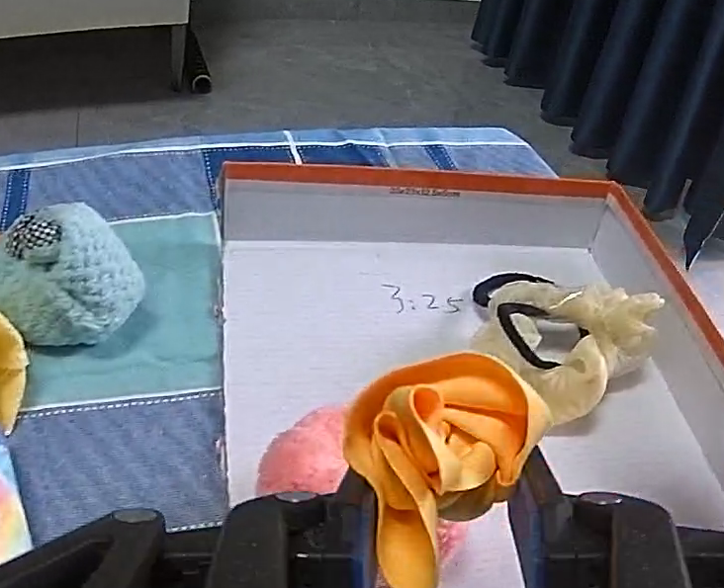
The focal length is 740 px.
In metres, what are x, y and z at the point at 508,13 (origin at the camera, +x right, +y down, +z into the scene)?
(0.306, -0.607, 1.493)

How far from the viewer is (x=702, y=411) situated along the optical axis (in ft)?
1.04

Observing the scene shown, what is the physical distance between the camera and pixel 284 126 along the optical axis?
126.2cm

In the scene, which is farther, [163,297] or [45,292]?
[163,297]

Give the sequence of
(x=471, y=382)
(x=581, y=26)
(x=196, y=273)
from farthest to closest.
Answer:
(x=581, y=26)
(x=196, y=273)
(x=471, y=382)

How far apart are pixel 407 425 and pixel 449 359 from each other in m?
0.01

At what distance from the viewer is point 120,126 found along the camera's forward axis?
47.12 inches

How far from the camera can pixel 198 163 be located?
447 mm

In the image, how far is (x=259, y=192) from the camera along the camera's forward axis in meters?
0.37

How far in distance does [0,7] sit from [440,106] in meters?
0.83

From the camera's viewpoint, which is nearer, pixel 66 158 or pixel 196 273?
pixel 196 273

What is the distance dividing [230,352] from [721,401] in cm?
22.3

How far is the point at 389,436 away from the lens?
12.1 centimetres

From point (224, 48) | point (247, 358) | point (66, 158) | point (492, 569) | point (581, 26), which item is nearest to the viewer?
point (492, 569)

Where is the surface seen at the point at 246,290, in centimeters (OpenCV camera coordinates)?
(-5.7, -0.2, 36.1)

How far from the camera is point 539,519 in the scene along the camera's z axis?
0.10m

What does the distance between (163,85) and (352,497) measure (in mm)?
1337

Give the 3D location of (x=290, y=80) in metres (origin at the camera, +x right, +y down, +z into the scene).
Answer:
(-0.146, -0.415, 1.403)

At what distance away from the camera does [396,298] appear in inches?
14.50

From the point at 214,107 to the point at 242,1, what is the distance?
1.438 ft

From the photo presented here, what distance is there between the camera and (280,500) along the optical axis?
102 mm

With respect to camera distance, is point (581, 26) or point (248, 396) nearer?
point (248, 396)

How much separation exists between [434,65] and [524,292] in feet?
4.30
